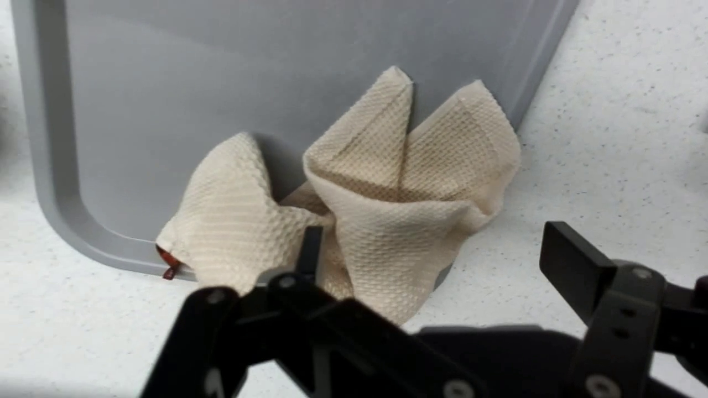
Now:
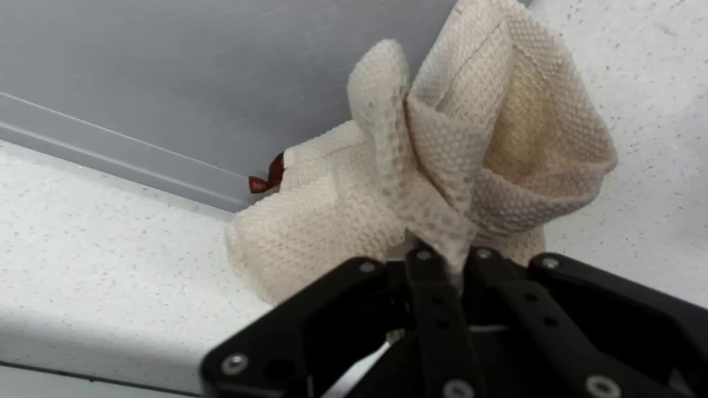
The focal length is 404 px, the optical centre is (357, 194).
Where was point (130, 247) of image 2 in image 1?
hidden
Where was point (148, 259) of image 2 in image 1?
hidden
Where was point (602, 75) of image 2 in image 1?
[601, 152]
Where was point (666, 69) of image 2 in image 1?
[657, 138]
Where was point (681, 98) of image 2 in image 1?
[678, 156]
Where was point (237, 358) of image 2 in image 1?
on the gripper
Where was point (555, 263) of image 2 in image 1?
on the gripper
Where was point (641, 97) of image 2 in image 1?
[641, 161]
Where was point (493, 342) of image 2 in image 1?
on the gripper
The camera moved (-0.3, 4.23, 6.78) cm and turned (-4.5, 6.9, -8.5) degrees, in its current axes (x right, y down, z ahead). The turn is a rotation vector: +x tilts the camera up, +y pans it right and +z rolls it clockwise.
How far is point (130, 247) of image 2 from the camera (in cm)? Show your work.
Match in image 1: hidden, so can't triangulate
Estimated depth ≈ 30.1 cm
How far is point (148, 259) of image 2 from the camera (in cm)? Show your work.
Match in image 1: hidden, so can't triangulate
Estimated depth ≈ 30.9 cm
